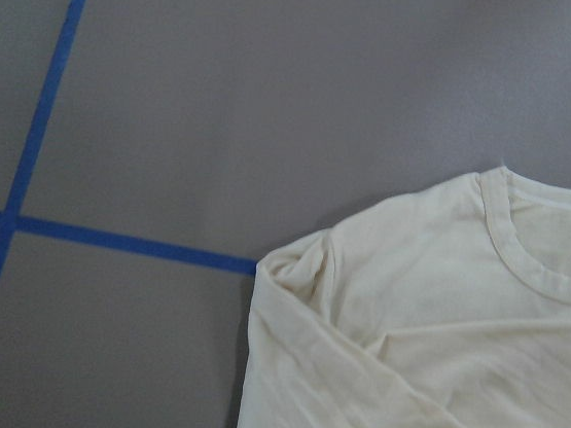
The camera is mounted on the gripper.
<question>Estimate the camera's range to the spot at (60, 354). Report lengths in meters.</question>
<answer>0.293 meters</answer>
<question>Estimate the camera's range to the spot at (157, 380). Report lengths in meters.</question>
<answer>0.295 meters</answer>
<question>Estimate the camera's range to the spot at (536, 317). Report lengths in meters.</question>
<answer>0.320 meters</answer>
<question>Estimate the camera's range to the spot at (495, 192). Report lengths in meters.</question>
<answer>0.335 meters</answer>
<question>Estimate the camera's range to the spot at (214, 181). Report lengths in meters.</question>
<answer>0.323 meters</answer>
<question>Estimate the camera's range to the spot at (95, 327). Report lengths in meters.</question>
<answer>0.298 meters</answer>
